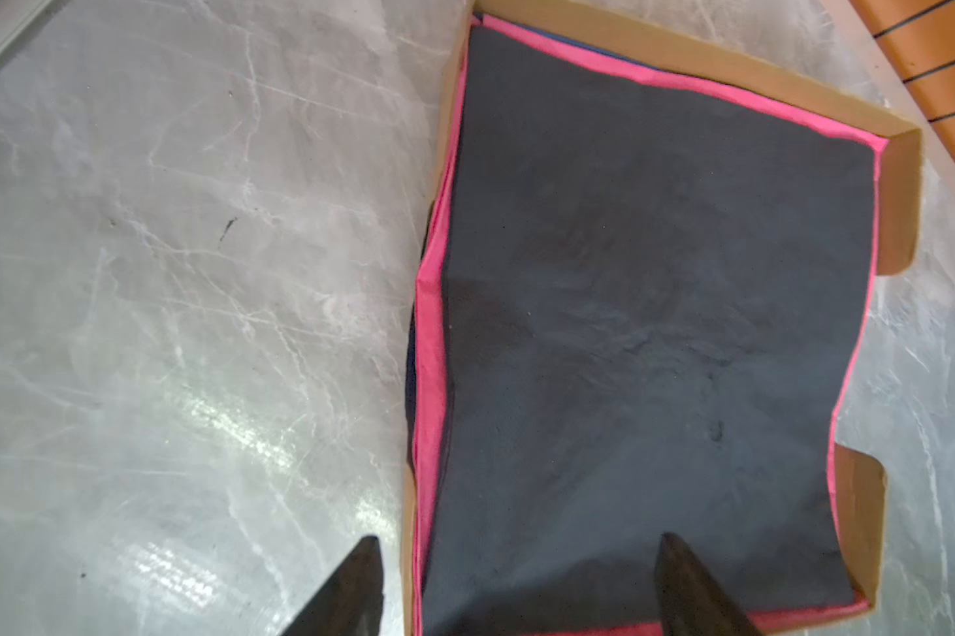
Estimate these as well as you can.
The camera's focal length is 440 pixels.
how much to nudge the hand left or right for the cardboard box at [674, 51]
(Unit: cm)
5.6 right
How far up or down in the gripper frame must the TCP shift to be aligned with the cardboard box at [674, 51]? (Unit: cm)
9.5 up
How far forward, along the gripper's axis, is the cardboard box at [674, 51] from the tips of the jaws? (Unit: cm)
12.3
